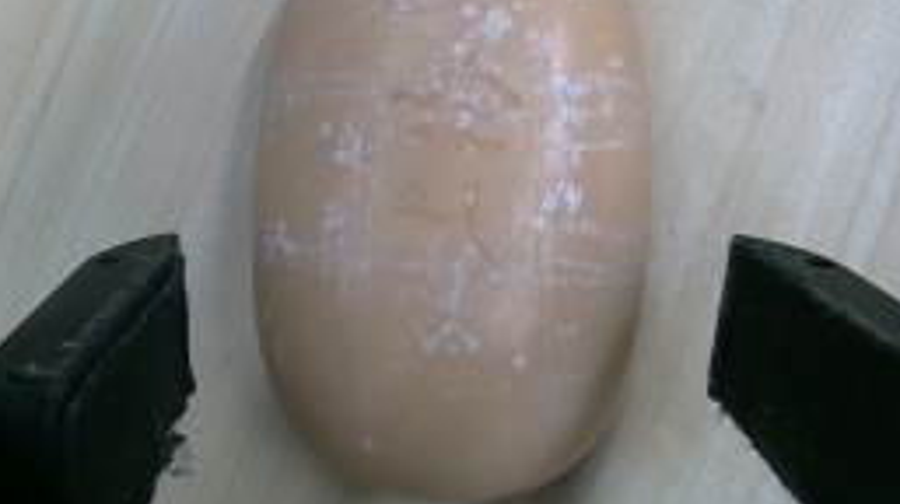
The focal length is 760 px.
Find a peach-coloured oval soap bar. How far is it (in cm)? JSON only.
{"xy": [450, 190], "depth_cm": 10.3}
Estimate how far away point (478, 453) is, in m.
0.103
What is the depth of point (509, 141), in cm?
10.3
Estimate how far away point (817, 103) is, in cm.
12.8
